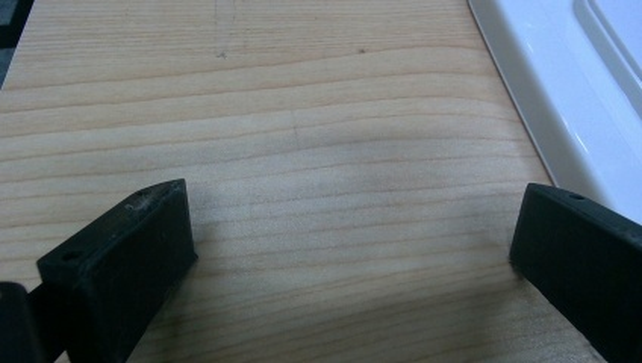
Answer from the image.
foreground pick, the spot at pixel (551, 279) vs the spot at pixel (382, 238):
The spot at pixel (551, 279)
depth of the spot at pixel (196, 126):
114 mm
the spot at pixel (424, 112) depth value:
117 mm
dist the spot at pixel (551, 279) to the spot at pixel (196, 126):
112 mm
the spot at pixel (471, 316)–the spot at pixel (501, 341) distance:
9 mm
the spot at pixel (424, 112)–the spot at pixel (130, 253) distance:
99 mm
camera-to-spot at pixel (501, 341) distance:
86 mm
